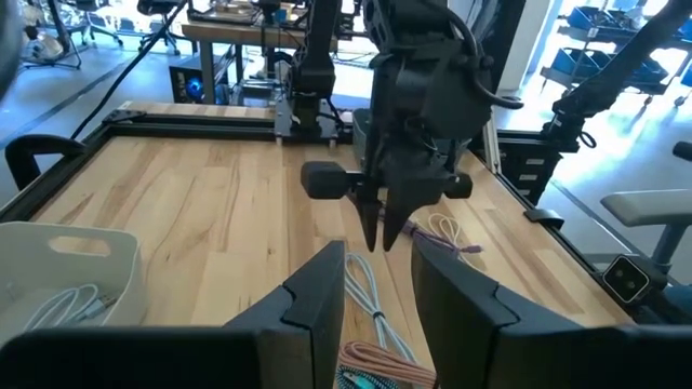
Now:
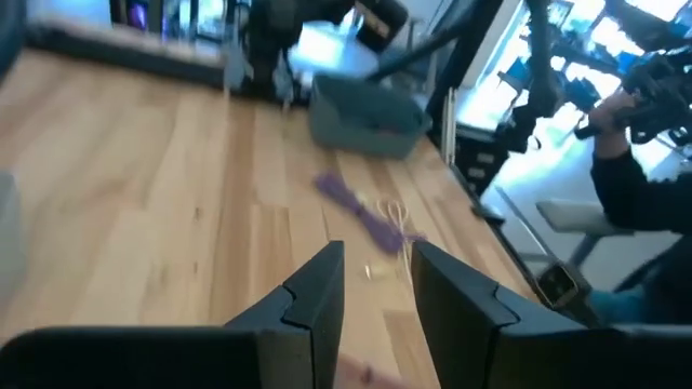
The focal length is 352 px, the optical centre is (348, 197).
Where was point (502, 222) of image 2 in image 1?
[560, 223]
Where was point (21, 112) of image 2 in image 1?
[125, 187]
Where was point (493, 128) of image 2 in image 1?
[539, 130]
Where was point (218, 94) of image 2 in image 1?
[272, 144]
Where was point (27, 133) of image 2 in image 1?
[131, 203]
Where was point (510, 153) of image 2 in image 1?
[562, 154]
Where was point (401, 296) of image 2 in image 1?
hidden
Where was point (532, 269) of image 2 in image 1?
[599, 267]
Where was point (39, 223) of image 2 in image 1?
[149, 273]
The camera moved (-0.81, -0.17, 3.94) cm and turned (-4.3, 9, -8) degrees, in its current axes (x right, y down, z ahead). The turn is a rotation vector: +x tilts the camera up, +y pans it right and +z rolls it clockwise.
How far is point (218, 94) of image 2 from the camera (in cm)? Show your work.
Same point in image 1: (272, 144)
Lens distortion: small
With the camera's turn undone = (272, 144) rotated by (4.3, -9, 8) degrees = (221, 99)
Parallax in y = 99 - 94 = 5 px, too small to triangulate
Depth by eye ≈ 61.9 cm
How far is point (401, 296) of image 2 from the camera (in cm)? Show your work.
Same point in image 1: hidden, so can't triangulate
Depth by eye ≈ 38.3 cm
